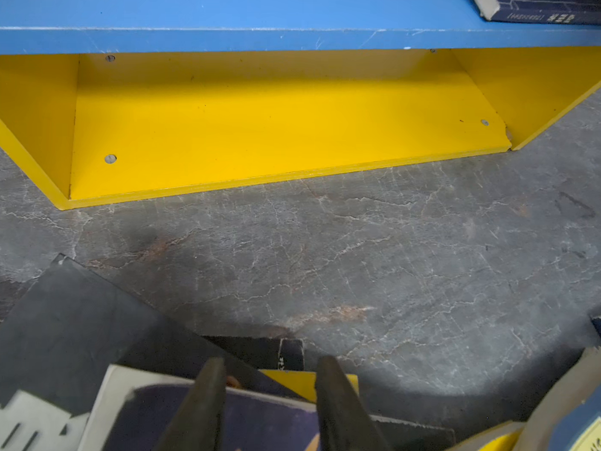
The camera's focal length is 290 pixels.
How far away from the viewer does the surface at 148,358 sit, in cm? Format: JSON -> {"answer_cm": 13.8}
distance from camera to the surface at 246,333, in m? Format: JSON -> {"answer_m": 0.221}
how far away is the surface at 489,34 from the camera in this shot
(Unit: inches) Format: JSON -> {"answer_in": 8.1}
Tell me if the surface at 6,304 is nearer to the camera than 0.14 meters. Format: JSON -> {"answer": false}
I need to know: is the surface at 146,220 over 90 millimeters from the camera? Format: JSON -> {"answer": true}
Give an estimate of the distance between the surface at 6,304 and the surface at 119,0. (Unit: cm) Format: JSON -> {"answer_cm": 20.7}
